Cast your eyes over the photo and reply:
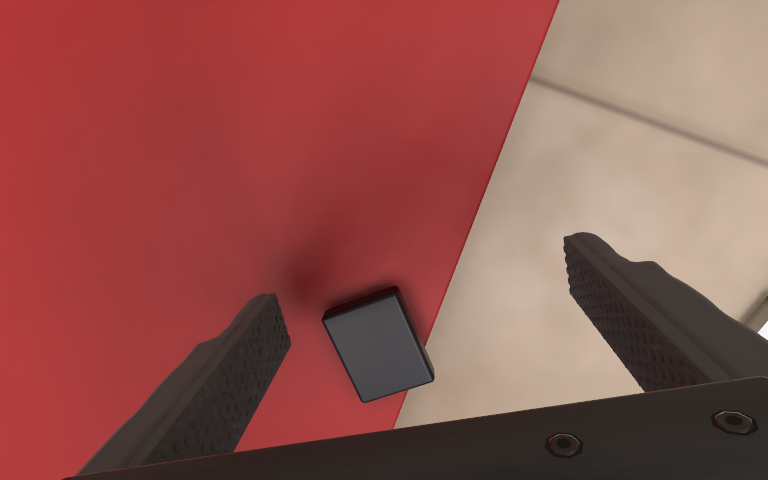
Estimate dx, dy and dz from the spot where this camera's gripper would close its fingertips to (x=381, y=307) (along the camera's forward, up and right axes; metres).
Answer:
(0.011, -0.007, -0.015)

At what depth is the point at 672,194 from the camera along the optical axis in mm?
309

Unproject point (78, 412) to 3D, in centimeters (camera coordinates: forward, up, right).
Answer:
(23.6, -8.6, -15.1)

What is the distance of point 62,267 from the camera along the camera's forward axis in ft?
0.699

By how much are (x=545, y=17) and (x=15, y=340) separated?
0.271m

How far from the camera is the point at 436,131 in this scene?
183 mm

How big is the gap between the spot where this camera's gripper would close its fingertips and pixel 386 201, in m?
0.039

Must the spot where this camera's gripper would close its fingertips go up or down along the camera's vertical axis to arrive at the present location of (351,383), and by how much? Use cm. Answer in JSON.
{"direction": "down", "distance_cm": 4.5}

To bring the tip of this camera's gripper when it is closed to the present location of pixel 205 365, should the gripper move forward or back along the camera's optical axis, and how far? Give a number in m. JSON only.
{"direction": "back", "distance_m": 0.048}

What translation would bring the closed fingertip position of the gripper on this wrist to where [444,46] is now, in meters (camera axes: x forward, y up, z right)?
(-0.010, 0.092, 0.008)

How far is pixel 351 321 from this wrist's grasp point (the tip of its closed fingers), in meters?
0.033

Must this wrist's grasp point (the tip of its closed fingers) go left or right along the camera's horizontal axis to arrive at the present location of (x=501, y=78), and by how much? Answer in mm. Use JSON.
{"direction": "right", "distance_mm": 30}

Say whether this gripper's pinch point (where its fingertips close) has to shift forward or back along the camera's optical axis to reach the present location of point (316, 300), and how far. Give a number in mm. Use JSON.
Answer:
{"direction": "forward", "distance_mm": 24}

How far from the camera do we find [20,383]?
0.233m

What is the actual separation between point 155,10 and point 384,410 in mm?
191

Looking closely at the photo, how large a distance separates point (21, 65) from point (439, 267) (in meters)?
0.185

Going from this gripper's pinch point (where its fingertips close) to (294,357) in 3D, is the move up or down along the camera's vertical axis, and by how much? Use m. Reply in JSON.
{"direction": "down", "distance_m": 0.033}

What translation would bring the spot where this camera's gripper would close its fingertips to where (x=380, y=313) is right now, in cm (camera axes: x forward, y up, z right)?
(1.2, -1.0, -1.5)

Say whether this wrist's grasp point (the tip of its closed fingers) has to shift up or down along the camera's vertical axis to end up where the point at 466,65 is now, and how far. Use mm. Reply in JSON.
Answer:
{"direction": "up", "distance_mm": 85}

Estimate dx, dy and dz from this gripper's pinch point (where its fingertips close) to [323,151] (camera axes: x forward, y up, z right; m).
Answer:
(0.005, 0.056, -0.038)
